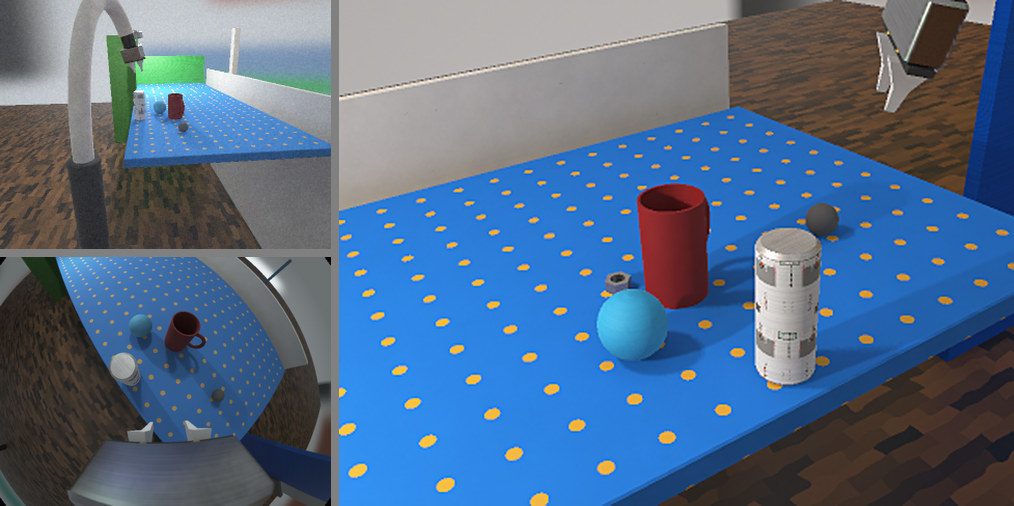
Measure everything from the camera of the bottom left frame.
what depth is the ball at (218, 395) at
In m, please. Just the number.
0.339

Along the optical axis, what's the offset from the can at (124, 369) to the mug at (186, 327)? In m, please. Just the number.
0.115

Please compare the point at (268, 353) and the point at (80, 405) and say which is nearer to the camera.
point at (268, 353)

